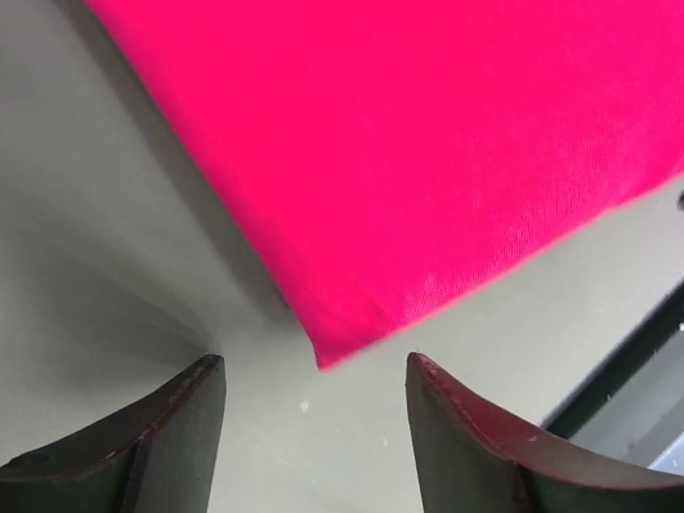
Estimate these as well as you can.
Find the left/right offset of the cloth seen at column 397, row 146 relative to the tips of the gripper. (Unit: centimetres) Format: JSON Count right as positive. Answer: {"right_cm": 1.9}
